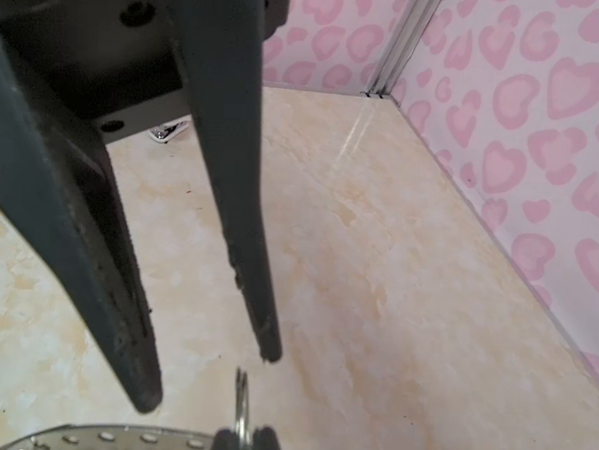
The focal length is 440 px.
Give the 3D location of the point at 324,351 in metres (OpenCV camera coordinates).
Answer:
(0.021, 0.112, 0.439)

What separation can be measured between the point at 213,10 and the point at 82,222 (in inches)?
1.87

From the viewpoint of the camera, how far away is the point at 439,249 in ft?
1.983

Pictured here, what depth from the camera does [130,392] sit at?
0.093m

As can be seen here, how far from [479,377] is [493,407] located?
1.13 inches

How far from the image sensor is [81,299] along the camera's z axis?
0.086 m

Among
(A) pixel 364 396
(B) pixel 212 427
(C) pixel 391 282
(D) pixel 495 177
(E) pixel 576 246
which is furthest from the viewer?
(D) pixel 495 177

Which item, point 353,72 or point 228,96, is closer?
point 228,96

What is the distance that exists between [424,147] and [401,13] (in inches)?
9.38

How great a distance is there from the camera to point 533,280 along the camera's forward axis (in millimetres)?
650

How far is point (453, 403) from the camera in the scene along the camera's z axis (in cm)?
46.0

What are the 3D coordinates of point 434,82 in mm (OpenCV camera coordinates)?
(226, -231, 790)

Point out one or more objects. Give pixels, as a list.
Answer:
- small split ring [240,400]

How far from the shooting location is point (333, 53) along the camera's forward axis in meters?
0.820

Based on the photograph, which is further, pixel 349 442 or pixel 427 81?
pixel 427 81

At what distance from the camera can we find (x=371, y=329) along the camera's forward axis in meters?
0.478

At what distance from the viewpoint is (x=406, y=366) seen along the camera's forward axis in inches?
18.34

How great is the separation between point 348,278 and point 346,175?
0.175 meters
